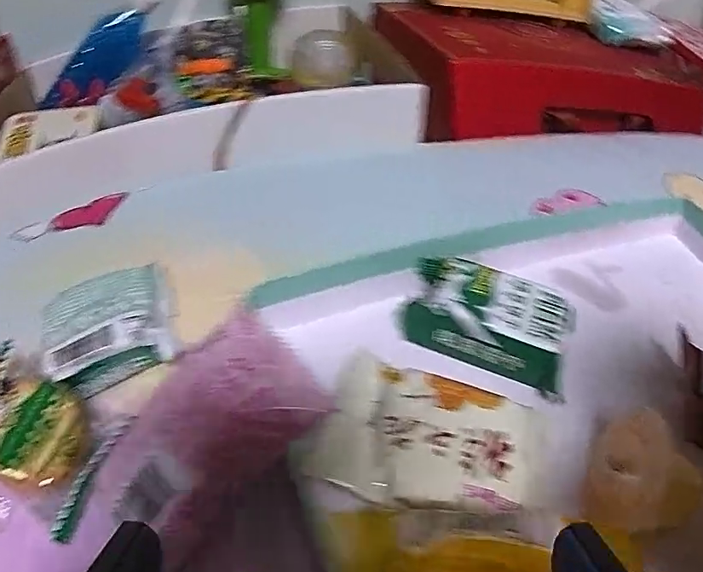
> Out of the spot @ (220, 413) and the point at (516, 123), which one is the farther away?
The point at (516, 123) is more distant.
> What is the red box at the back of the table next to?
The red box is next to a white box filled with assorted small items.
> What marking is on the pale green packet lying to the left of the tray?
It has a black-and-white barcode on it.
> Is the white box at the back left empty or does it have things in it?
It has things in it.
